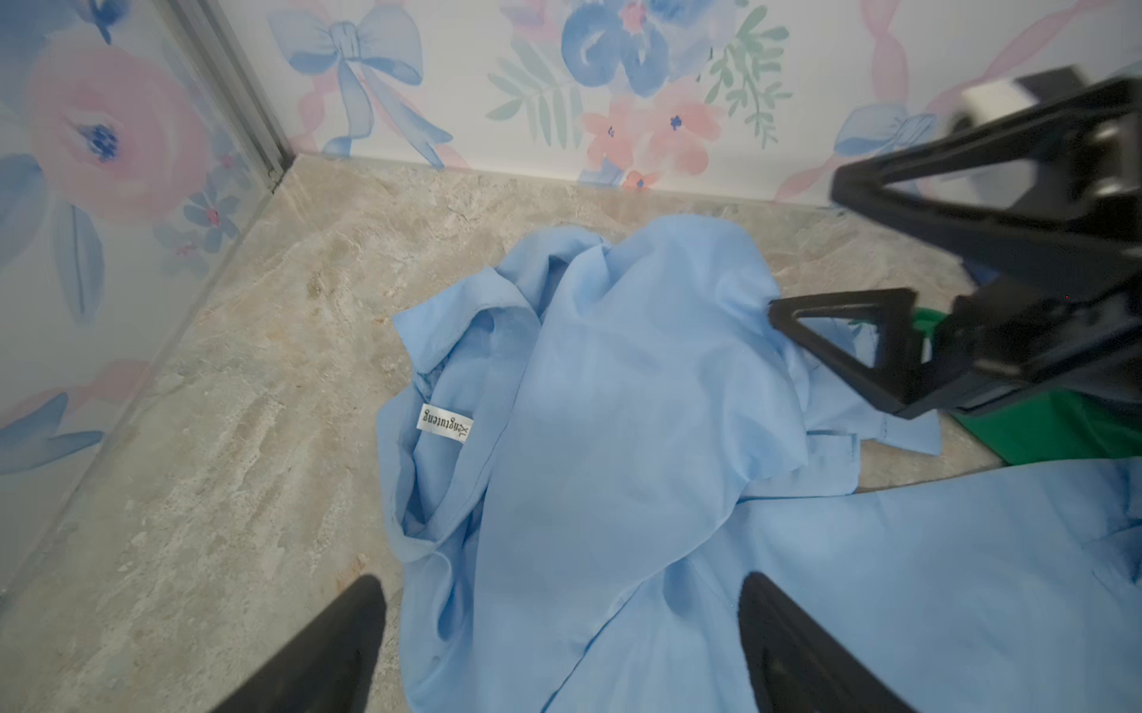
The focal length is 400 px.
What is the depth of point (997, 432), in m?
0.322
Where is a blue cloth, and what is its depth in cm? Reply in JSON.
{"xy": [648, 412], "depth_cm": 21.9}
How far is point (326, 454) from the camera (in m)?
0.289
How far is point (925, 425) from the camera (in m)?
0.321
